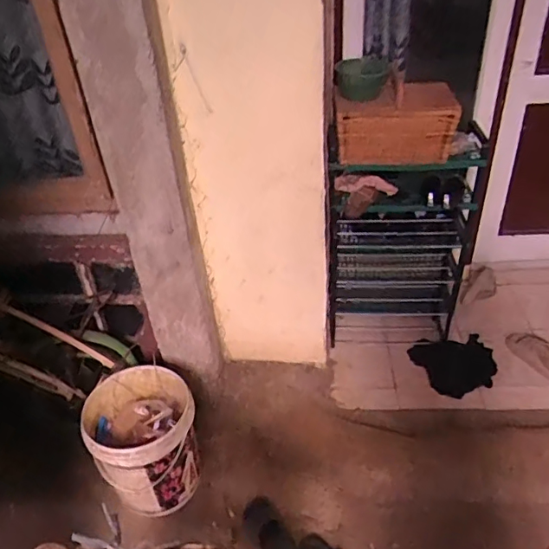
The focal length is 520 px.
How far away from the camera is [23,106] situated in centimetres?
155.3

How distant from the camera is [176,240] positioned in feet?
4.684

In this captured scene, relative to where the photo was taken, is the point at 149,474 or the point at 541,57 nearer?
the point at 149,474

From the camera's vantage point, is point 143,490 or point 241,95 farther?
point 143,490

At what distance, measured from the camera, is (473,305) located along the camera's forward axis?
7.556ft

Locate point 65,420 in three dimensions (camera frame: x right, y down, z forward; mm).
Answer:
(-724, 505, 1795)

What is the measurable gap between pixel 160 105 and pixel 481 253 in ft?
5.560

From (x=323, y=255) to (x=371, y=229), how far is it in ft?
1.067

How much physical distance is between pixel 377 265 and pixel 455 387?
545 mm

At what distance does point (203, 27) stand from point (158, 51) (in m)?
0.138

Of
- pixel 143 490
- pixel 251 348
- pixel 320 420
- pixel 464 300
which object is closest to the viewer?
pixel 143 490

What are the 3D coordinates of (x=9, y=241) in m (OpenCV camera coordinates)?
(-0.794, -0.100, 1.552)

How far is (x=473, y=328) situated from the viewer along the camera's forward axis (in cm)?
216.1

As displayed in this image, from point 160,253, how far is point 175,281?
0.110 meters

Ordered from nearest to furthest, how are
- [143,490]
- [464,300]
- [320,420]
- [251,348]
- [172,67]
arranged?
[172,67], [143,490], [320,420], [251,348], [464,300]

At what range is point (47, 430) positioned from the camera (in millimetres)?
1765

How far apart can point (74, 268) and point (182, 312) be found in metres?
0.369

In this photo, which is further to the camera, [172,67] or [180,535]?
[180,535]

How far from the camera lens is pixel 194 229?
1.512 meters

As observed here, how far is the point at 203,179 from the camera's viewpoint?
150.8 centimetres

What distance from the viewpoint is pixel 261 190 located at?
1531mm

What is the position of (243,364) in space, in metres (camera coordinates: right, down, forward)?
(-0.115, 0.334, 1.935)

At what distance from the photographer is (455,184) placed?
192.0 centimetres
